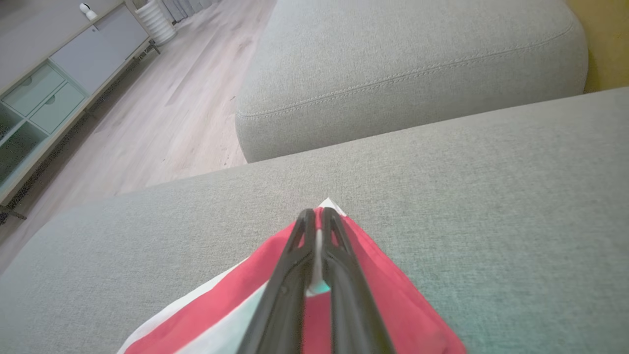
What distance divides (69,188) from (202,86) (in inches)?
39.57

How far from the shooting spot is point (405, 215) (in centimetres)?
15.3

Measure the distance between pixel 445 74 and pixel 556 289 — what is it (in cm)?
27.0

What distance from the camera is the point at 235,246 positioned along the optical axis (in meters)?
0.187

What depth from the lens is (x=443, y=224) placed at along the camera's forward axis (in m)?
0.141

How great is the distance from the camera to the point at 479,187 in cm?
14.8

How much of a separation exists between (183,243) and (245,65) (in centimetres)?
149.7

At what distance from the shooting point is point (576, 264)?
0.355ft

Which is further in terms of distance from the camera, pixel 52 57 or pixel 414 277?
pixel 52 57

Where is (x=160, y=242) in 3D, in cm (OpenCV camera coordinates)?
(-14.5, 4.3, 22.6)

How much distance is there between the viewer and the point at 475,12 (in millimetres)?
311

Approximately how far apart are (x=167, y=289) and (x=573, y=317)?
9.63 inches

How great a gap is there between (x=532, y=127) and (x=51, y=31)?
3.090 metres

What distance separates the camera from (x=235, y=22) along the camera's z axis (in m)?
2.060

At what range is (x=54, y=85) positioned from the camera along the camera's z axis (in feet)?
5.119

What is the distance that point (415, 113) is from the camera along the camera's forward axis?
1.048 feet

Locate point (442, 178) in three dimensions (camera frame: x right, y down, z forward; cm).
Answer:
(8.5, -1.2, 16.1)

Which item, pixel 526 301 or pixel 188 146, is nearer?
pixel 526 301

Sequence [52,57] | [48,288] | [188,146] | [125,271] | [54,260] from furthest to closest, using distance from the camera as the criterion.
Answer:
[52,57] → [188,146] → [54,260] → [48,288] → [125,271]

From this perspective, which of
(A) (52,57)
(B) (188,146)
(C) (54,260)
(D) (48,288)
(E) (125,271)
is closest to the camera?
(E) (125,271)

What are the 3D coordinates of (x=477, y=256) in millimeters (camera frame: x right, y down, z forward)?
(86, 31, 125)

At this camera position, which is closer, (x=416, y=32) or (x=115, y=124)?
(x=416, y=32)
